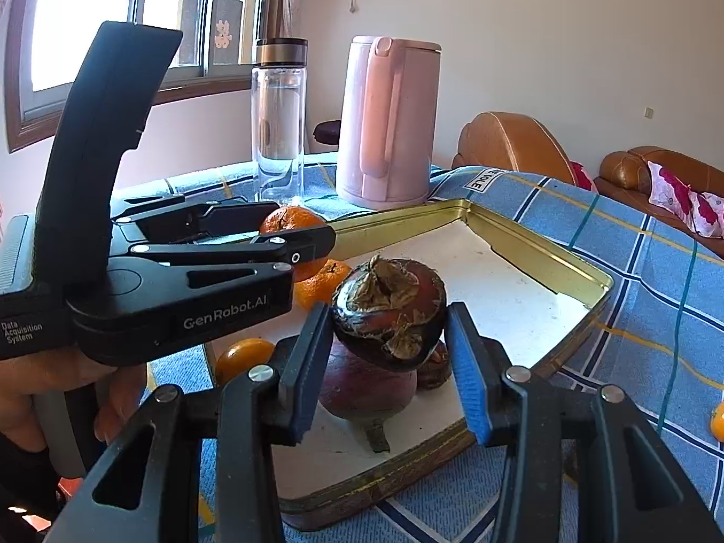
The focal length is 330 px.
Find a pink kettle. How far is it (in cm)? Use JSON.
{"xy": [392, 76], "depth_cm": 32.1}
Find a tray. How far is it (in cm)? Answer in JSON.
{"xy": [529, 293], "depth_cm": 28.1}
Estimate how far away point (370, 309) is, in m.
0.108
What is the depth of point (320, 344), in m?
0.094
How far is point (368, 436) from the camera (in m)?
0.145
